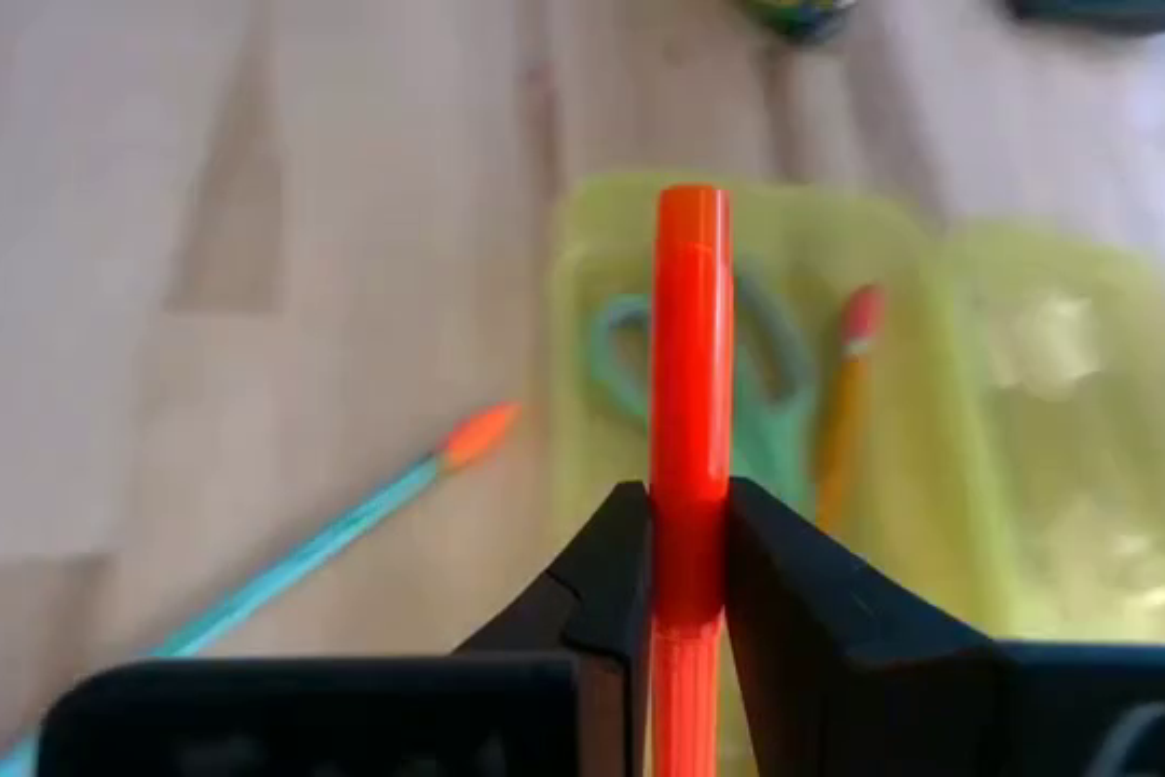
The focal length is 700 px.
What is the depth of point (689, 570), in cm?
9.4
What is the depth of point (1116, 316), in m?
0.314
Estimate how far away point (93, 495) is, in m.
0.185
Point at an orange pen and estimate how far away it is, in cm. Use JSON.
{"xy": [691, 303], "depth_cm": 9.4}
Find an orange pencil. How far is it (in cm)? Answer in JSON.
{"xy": [864, 303], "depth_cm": 27.0}
